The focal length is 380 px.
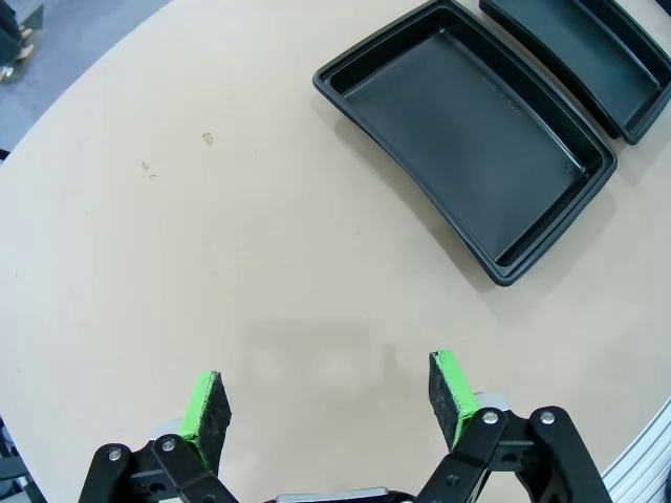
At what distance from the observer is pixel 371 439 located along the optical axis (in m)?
0.235

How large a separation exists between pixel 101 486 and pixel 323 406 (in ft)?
0.602

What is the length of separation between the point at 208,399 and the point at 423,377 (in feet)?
0.532

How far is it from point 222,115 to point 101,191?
0.127 m

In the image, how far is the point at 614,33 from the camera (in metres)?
0.251

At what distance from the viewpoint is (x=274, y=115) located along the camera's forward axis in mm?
277

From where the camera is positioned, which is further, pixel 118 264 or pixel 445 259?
pixel 118 264

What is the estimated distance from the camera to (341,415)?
0.240 metres

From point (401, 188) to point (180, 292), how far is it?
177mm

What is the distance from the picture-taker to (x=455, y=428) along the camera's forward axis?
0.334 feet

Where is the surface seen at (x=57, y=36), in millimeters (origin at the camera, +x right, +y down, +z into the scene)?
(-1177, -938, 1087)

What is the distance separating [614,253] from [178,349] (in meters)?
0.342

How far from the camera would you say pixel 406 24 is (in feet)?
0.798

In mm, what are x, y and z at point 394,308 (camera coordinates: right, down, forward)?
(41, 35, 248)

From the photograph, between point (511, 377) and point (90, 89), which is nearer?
point (511, 377)

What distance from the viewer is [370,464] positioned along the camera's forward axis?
0.762 ft

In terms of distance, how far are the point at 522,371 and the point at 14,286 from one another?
1.500 ft

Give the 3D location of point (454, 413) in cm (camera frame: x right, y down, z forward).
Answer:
(3.7, 4.8, 10.5)

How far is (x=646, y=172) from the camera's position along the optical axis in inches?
9.59

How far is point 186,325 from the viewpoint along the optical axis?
258mm

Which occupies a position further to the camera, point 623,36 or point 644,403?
point 623,36
